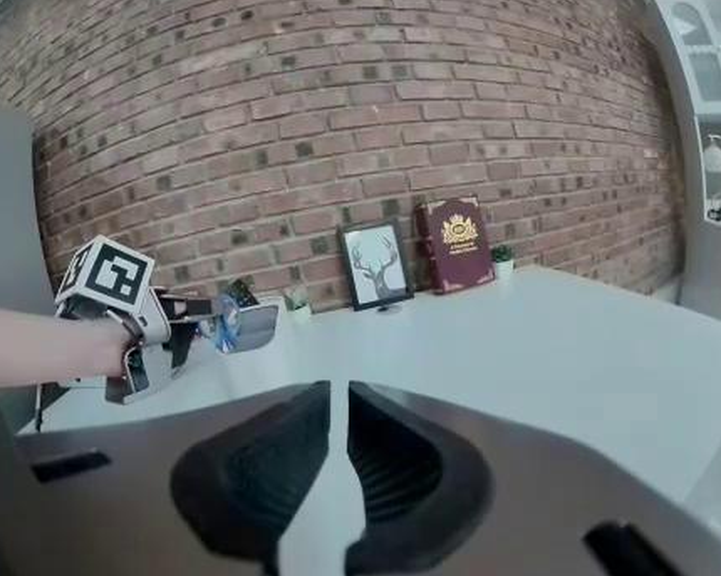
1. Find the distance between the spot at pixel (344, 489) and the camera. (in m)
approx. 0.208 metres
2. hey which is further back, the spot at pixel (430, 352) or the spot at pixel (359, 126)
the spot at pixel (359, 126)
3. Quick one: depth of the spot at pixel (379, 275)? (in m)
approx. 0.619 metres
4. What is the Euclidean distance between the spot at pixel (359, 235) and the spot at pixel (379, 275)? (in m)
approx. 0.110 metres
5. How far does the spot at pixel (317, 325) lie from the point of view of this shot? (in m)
approx. 0.572 metres
